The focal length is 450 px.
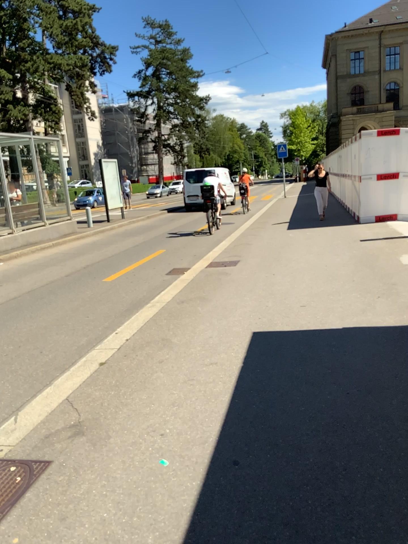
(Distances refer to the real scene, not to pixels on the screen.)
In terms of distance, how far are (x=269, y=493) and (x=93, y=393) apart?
1588 mm

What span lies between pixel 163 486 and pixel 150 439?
0.42 meters

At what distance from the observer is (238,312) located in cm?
473

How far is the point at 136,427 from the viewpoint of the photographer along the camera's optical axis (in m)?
2.68

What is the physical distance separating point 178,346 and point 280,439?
1.64 meters

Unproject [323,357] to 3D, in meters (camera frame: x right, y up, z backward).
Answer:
(0.90, -0.66, -3.41)

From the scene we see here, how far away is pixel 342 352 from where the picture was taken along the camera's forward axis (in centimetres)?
346

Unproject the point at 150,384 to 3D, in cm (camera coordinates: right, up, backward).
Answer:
(-39, -82, -322)

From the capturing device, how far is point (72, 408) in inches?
118

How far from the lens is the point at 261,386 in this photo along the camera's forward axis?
3025mm

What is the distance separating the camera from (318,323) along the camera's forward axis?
421 centimetres

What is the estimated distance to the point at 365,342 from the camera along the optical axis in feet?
12.0

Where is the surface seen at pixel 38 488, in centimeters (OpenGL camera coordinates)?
(-81, -107, -219)

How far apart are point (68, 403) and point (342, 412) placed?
1795 mm

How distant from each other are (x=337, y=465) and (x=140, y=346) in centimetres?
220

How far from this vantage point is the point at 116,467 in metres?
2.31

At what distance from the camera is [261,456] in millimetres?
2289
